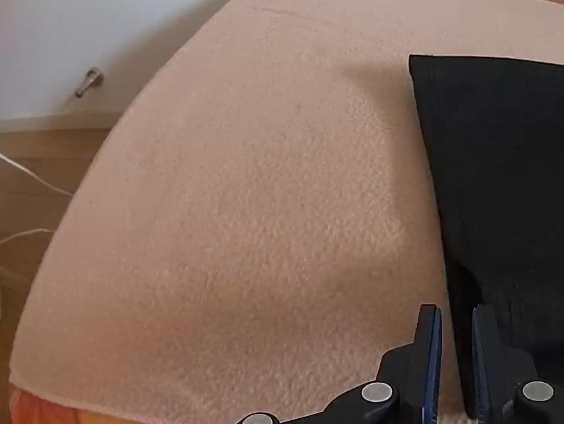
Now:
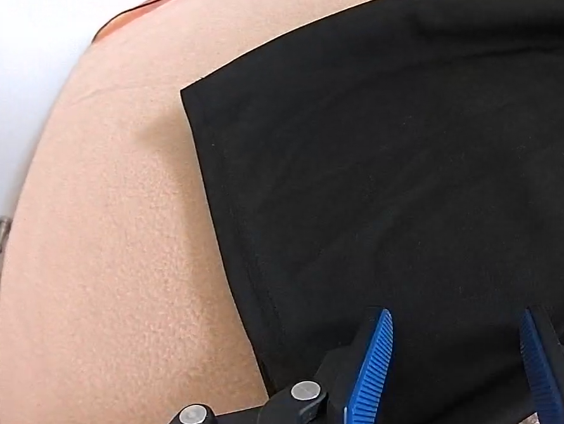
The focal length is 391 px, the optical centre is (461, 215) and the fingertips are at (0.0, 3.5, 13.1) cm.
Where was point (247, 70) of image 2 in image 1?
[473, 70]
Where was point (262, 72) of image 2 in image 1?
[485, 77]
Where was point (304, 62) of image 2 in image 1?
[519, 87]
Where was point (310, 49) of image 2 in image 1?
[526, 80]
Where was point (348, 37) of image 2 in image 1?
[557, 86]
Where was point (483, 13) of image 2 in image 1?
out of view
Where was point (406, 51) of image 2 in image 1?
out of view
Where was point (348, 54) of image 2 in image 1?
[552, 99]
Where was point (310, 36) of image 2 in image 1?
[530, 70]
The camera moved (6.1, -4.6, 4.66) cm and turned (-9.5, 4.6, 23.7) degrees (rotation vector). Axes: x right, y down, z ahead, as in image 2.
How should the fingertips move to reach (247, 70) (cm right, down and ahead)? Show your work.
In image 1: (473, 70)
Lens distortion: too large to triangulate
Depth ≈ 18.6 cm
Right of the camera ≈ -12.1 cm
Down from the camera ≈ -8.2 cm
Offset = (right, down, depth) − fingertips = (-12.1, -8.2, 18.6) − (0.0, 3.5, 13.1) = (-12.1, -11.7, 5.5) cm
Between the fingers? no
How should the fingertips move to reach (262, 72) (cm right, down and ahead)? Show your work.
In image 1: (485, 77)
Lens distortion: too large to triangulate
Depth ≈ 18.7 cm
Right of the camera ≈ -11.1 cm
Down from the camera ≈ -8.0 cm
Offset = (right, down, depth) − fingertips = (-11.1, -8.0, 18.7) − (0.0, 3.5, 13.1) = (-11.1, -11.5, 5.6) cm
Between the fingers? no
